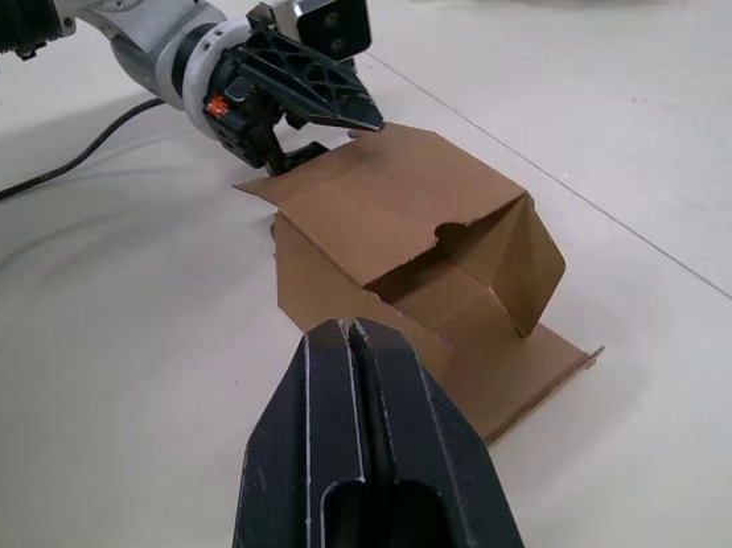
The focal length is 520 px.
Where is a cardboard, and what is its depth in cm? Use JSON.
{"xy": [402, 234], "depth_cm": 23.3}
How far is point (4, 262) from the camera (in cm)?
32.8
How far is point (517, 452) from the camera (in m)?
0.226
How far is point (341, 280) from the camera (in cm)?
23.1
